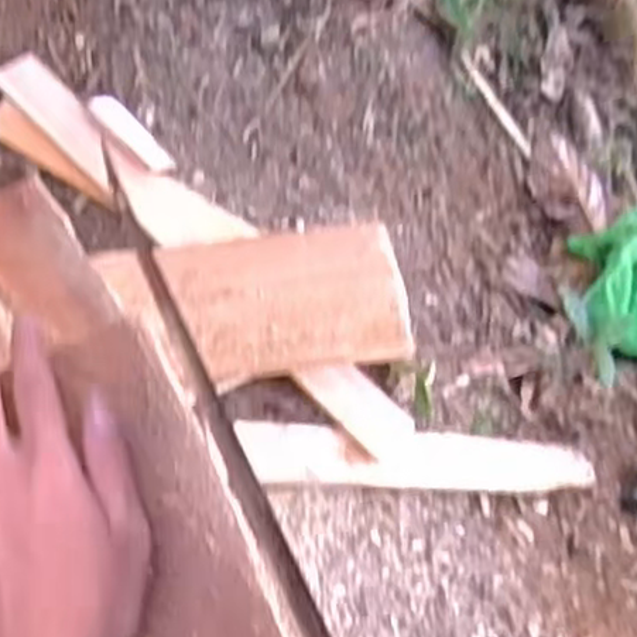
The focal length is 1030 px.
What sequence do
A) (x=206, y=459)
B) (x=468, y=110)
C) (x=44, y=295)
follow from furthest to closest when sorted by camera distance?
(x=468, y=110) > (x=44, y=295) > (x=206, y=459)

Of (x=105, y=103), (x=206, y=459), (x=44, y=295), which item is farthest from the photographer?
(x=105, y=103)

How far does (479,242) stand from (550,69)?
0.247 m

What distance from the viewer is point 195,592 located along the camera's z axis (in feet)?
1.517

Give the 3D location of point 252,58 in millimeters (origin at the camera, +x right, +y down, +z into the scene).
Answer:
(-54, -210, 831)

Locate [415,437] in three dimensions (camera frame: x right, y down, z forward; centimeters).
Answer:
(6.5, 8.1, 71.6)

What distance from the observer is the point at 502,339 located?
87.0cm

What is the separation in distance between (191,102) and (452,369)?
28.8 centimetres

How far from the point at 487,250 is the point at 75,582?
0.605 m

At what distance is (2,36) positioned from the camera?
769 millimetres

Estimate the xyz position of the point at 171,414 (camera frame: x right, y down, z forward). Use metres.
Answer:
(-0.072, 0.047, 0.497)

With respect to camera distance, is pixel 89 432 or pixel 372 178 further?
pixel 372 178

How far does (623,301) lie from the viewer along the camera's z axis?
0.944 m

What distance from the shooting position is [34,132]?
73.5cm

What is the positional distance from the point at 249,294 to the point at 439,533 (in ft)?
0.676

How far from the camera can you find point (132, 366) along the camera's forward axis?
502mm

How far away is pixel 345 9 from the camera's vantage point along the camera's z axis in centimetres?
88.0

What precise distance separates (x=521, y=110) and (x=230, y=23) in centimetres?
33.8

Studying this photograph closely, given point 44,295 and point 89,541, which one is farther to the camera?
point 44,295

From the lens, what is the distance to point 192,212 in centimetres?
73.8

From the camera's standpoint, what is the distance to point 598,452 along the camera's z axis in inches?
35.14

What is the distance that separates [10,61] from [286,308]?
291 millimetres
